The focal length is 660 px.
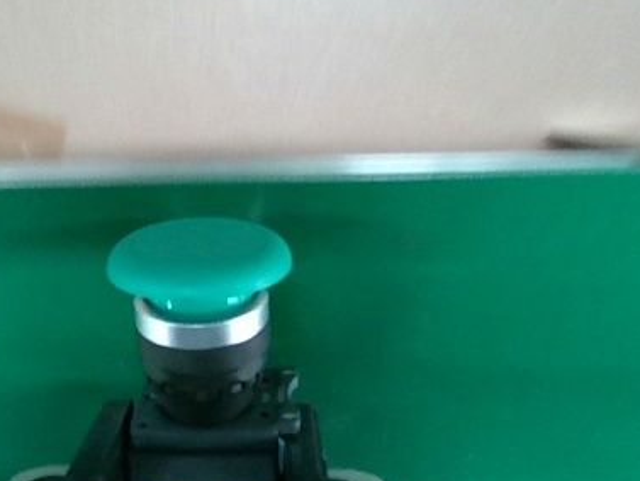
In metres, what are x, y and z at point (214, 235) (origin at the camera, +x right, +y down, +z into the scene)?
(-0.024, -0.001, 0.150)

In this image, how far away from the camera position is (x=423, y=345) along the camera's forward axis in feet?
0.601

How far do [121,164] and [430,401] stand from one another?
0.133 metres

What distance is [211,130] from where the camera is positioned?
0.232 meters

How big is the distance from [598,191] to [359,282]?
0.217ft

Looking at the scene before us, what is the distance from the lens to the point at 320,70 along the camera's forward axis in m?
0.230

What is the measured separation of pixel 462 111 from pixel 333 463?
0.128m

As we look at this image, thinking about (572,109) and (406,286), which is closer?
(406,286)

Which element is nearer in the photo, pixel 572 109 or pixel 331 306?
pixel 331 306

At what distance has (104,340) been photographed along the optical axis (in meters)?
0.175

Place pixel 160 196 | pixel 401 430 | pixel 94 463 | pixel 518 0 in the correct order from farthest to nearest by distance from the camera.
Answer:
pixel 518 0
pixel 401 430
pixel 160 196
pixel 94 463

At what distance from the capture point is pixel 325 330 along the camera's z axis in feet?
0.589

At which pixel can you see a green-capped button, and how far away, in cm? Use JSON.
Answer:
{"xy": [199, 305], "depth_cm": 12.9}

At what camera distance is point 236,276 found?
0.133 meters

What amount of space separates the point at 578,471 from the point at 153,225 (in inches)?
5.46

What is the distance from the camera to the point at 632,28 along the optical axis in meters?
0.236

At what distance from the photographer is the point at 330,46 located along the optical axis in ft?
0.750

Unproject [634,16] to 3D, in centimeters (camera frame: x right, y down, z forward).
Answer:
(10.9, -7.8, 23.5)
